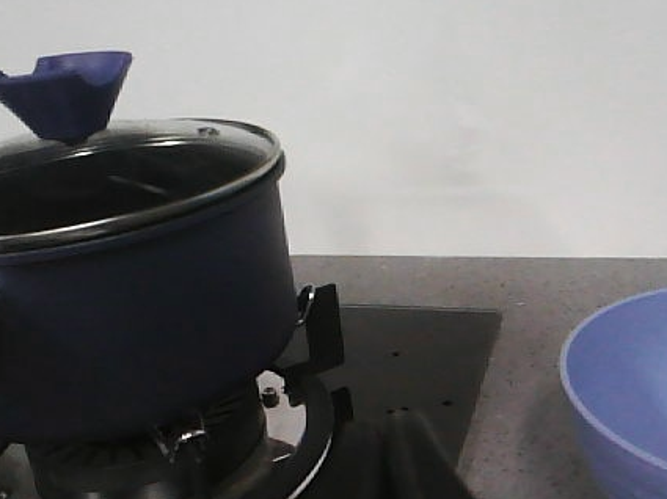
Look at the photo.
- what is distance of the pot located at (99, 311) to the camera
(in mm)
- roughly 285 millimeters
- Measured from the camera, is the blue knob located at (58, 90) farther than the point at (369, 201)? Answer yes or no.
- no
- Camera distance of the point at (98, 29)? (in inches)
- roughly 24.5 inches
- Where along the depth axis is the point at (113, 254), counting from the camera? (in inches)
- roughly 11.0 inches
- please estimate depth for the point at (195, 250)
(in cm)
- roughly 29.4 centimeters
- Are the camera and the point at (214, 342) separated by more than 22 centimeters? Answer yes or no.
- yes
